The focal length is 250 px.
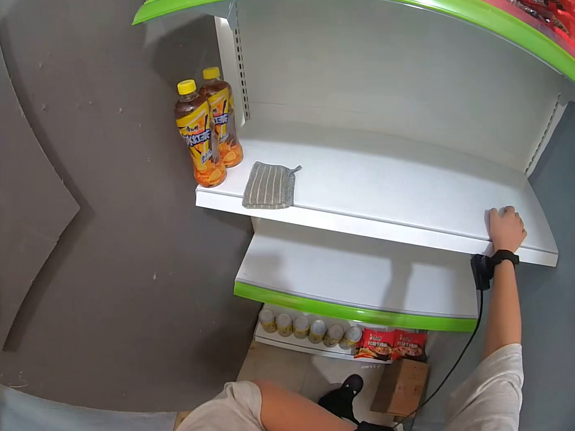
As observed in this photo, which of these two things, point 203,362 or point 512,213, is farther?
point 203,362

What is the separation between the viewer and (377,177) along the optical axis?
1.609ft

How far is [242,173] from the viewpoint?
51.6cm

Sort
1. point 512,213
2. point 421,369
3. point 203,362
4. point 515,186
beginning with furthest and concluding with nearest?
point 421,369 → point 203,362 → point 515,186 → point 512,213

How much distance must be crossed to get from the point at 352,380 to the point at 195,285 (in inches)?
44.74

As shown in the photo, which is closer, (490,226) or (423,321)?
(490,226)

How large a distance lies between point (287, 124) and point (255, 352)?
123.0 cm

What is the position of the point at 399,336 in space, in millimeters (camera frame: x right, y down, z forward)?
(604, 652, 1146)

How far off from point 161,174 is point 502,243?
671 mm

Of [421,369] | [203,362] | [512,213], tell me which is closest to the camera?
[512,213]

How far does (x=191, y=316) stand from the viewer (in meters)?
0.618

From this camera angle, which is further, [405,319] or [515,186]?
[405,319]

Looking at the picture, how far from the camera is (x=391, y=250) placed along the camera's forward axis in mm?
898

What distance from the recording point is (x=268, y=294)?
2.658 feet

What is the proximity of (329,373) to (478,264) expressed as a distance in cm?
115.3

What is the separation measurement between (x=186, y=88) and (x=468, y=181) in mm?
616

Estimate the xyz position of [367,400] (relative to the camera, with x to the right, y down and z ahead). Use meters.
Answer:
(0.466, 1.064, 1.105)

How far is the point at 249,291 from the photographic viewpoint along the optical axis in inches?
32.38

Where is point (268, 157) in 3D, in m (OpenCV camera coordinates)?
(-0.042, -0.131, 0.558)

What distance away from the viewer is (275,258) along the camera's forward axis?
88.5 cm

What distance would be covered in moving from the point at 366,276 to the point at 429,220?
0.436 metres

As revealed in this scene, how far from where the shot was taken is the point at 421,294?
2.520 feet

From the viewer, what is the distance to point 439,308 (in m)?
0.733
